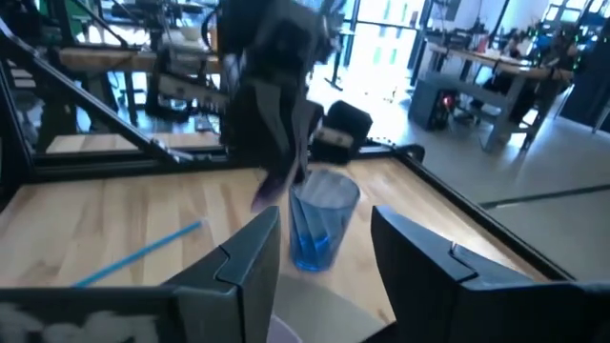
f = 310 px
Q: width of the blue cup? I need it in centimetres.
A: Roughly 7.2 centimeters
Q: From end to end, how long is the blue cup? I need it in centimetres.
A: Roughly 13.5 centimeters
Q: How distant is the thin blue straw located at (119,265) from the blue cup located at (316,217)? I need it in centimetres.
A: Roughly 25.0 centimeters
